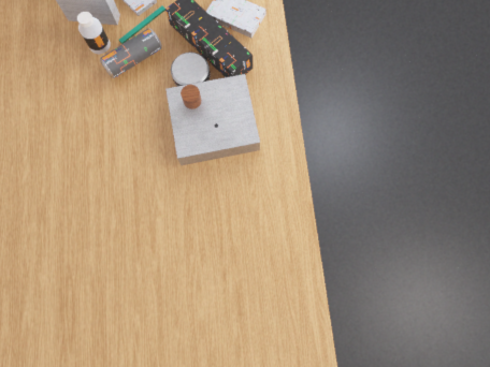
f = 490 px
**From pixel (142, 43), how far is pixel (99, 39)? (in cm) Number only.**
10

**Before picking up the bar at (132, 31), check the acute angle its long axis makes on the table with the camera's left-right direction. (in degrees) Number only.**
44

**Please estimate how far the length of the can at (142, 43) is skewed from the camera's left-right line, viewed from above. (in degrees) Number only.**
36

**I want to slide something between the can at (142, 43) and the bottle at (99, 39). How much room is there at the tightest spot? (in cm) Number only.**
3

